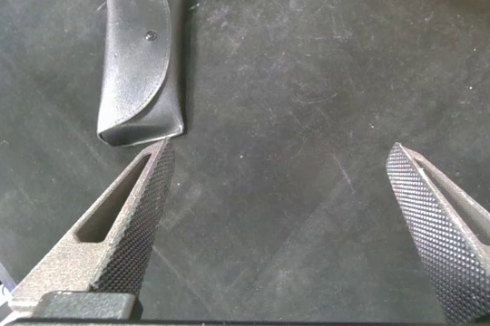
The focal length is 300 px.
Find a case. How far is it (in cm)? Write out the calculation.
Pixel: (141, 73)
Endpoints: (103, 72), (178, 72)
Apparent size = 178 - 103 = 75 px
Actual size ~ 6.3 cm
Distance from the camera = focal length * actual size / apparent size = 300 * 6.3 / 75 = 25.2 cm
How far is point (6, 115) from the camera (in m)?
0.315
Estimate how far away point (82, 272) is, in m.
0.073
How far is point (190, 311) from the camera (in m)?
0.238
